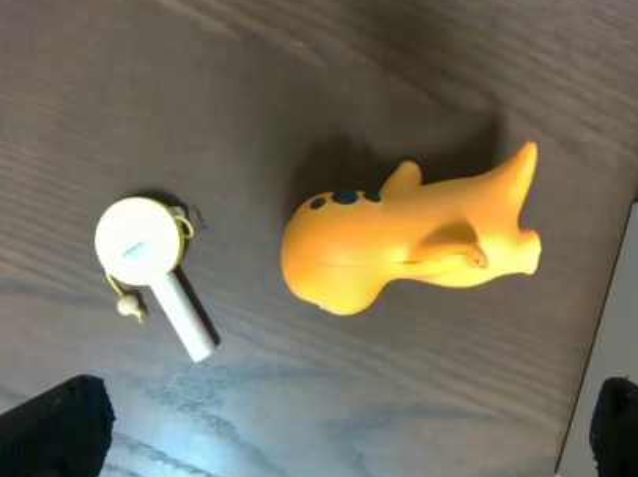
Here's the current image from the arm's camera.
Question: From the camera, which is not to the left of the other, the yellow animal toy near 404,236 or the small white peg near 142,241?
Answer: The yellow animal toy

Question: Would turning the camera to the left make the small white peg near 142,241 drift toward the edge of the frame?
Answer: No

